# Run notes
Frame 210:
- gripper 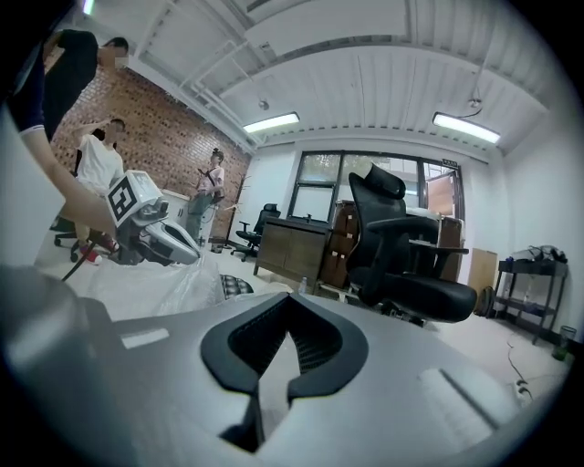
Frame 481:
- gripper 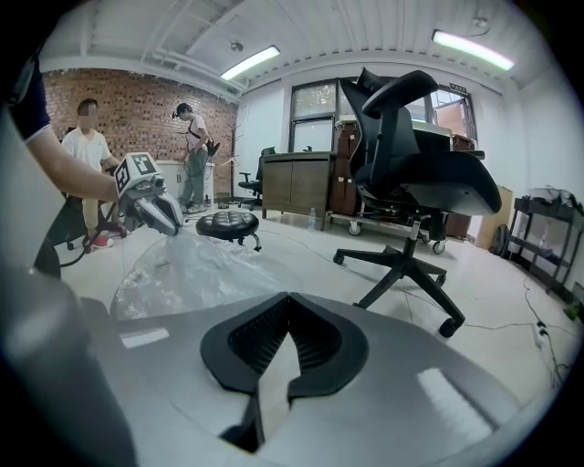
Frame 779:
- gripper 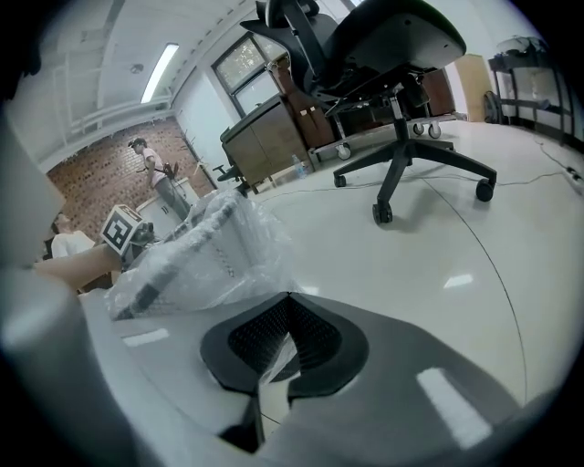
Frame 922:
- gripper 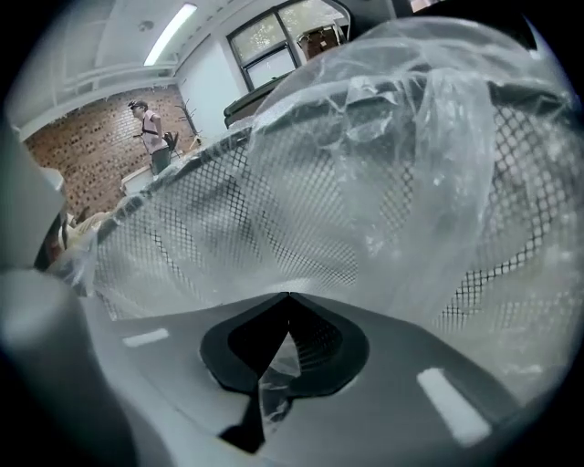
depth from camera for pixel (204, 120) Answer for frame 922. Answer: ~6.3 feet
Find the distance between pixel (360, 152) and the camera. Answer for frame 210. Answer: ~8.3 feet
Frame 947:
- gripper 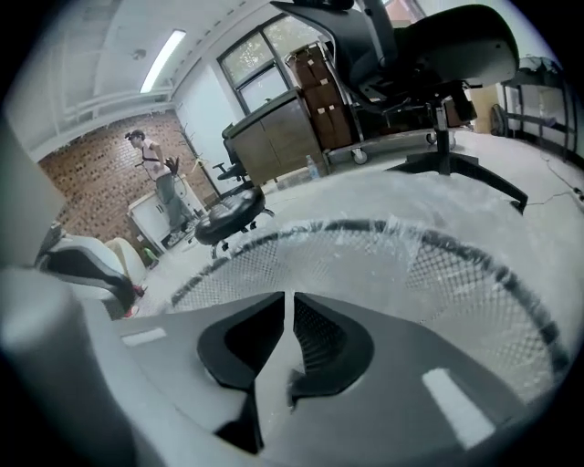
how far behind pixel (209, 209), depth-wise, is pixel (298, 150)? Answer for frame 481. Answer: ~1.3 feet
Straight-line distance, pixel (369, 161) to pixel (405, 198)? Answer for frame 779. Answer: ~0.7 feet
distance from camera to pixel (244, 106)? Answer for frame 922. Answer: ~3.1 feet
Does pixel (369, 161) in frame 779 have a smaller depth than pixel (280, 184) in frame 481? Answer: Yes
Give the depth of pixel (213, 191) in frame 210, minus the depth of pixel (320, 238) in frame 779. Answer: 4.8 feet
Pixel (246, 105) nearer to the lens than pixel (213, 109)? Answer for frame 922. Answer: Yes
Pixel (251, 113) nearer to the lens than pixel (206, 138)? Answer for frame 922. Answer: Yes
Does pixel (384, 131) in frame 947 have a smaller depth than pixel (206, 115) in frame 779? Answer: Yes
